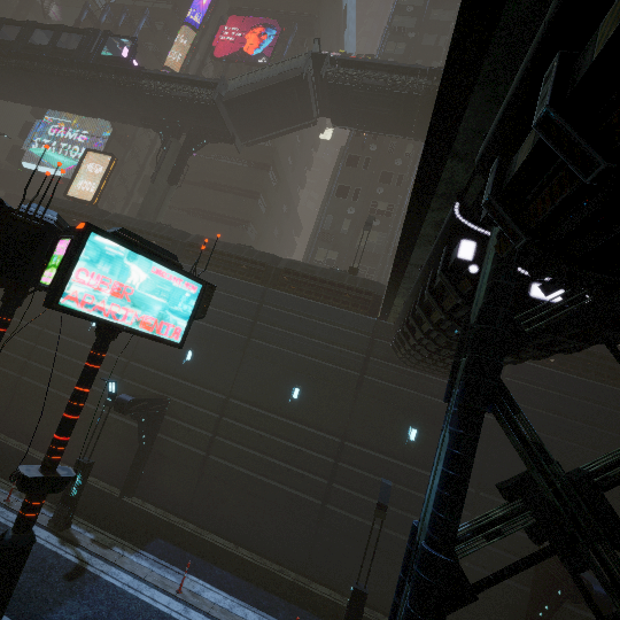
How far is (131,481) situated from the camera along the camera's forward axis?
17546 mm

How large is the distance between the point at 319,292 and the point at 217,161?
21904 millimetres

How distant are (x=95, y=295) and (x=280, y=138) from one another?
3603 cm

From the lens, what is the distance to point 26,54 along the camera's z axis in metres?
26.2

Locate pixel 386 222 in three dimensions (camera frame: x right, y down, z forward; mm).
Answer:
(6443, -7483, 31423)

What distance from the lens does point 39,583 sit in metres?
10.6

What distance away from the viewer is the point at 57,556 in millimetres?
11934

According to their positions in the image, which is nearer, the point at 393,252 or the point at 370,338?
the point at 370,338

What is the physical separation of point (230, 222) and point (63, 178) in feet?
59.2

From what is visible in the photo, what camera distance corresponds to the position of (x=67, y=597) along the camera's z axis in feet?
34.3

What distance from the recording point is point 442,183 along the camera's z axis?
6.60 m

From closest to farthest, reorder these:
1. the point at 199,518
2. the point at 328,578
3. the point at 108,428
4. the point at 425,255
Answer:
1. the point at 425,255
2. the point at 328,578
3. the point at 199,518
4. the point at 108,428

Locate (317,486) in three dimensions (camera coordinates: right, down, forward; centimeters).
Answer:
(31, 800, 1687)

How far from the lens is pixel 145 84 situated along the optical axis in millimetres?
24744

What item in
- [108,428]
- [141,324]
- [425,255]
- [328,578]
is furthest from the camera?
[108,428]

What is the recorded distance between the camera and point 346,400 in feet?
58.3

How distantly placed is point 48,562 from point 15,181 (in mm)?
40167

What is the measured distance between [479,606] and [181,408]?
1536 cm

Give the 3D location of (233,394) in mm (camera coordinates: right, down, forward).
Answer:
(-3882, 4257, 18494)

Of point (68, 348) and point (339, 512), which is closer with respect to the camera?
point (339, 512)

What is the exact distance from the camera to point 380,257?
3016cm

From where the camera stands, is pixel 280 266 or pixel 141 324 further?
pixel 280 266

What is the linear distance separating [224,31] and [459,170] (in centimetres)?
4025
